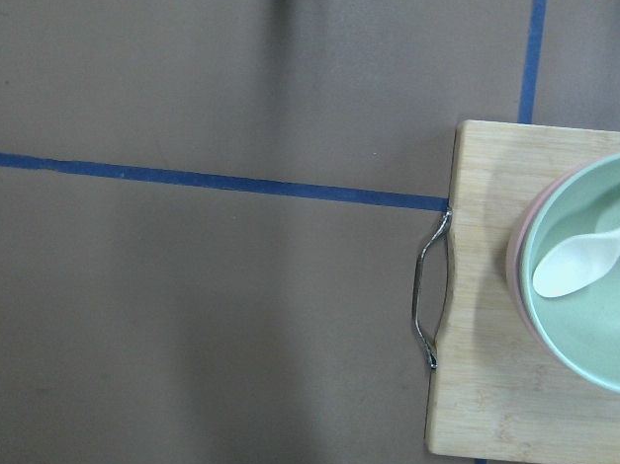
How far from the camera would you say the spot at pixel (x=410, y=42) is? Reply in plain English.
The spot at pixel (x=410, y=42) sits about 33.1 cm away.

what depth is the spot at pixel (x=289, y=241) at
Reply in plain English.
Estimated at 33.8 cm.

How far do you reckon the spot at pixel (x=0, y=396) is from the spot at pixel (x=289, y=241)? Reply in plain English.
It comes to 25.0 cm.

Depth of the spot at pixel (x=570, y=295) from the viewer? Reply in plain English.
The spot at pixel (x=570, y=295) sits about 30.0 cm away.

